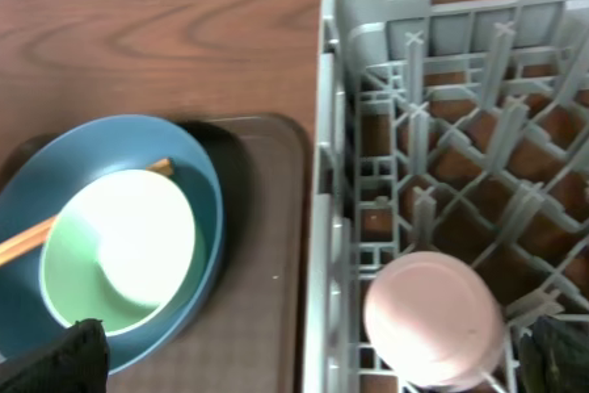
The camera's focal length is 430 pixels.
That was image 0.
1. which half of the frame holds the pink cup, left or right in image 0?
right
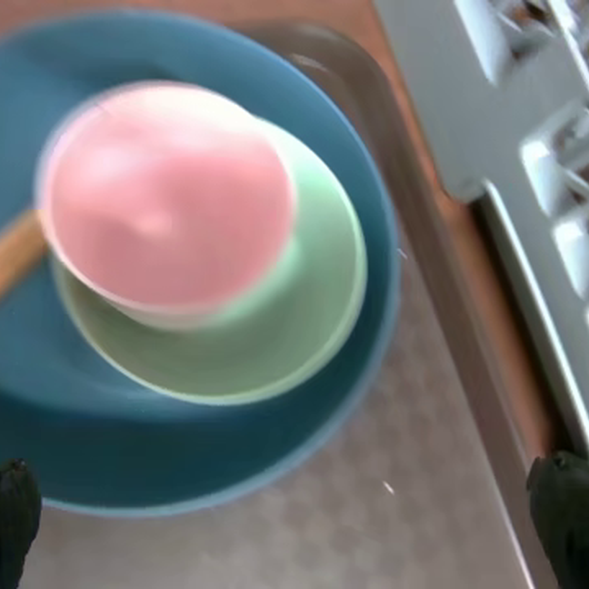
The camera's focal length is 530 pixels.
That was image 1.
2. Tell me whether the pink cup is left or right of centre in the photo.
left
